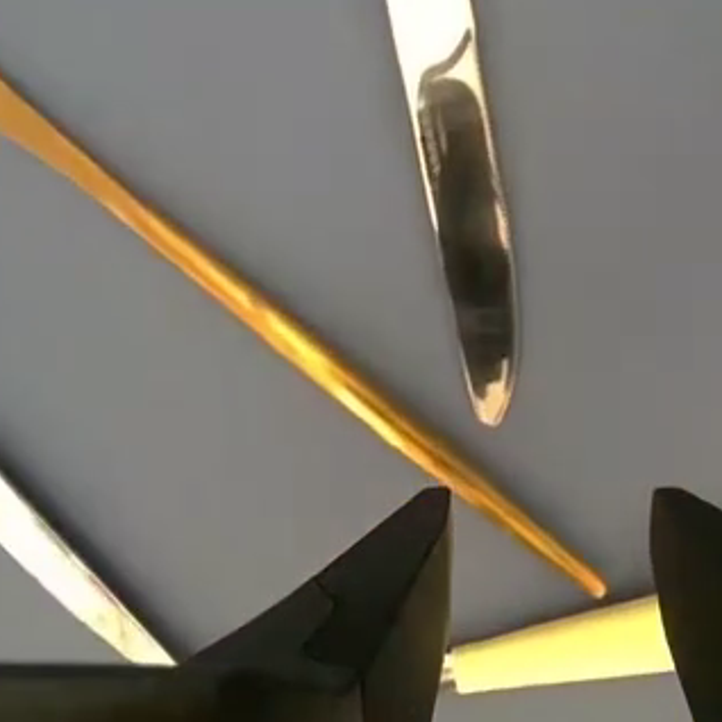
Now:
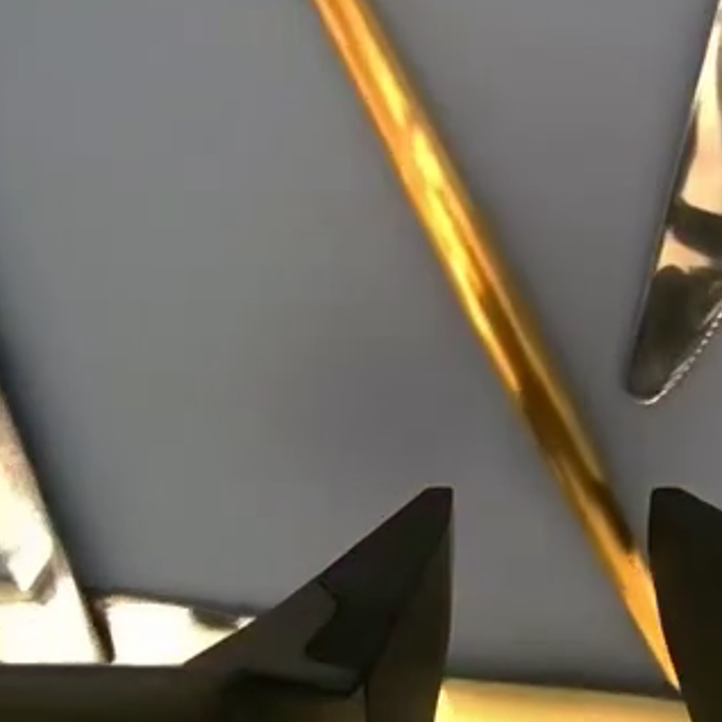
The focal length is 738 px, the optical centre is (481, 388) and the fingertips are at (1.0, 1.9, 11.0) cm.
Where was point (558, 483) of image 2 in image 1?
[467, 498]
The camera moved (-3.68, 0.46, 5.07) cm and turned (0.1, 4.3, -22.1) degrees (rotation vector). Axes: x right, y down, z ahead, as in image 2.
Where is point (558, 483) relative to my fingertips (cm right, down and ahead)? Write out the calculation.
Same point in image 1: (467, 498)
Lens distortion: small
With the camera's turn undone = (467, 498) rotated by (-0.1, -4.3, 22.1) degrees = (372, 476)
Disparity in x = 372 − 558 = -186 px
Pixels from centre = 372 − 481 = -109 px
Depth = (focal length × move right − pixels from centre × move ahead) / disparity = (738 × (-3.68) − (-109) × 5.07) / (-186) = (-2715.84 − (-552.63)) / (-186) = -2163.21 / (-186) = 11.6 cm
Right of the camera = (x − centre x) × depth / focal length = (558 − 481) × 11.6 / 738 = 1.2 cm
Down from the camera = (y − centre y) × depth / focal length = (483 − 388) × 11.6 / 738 = 1.5 cm
Offset = (right, down, depth) − fingertips = (1.2, 1.5, 11.6) − (1.0, 1.9, 11.0) = (0.2, -0.4, 0.6) cm
Is that point where the fingertips would close? maybe
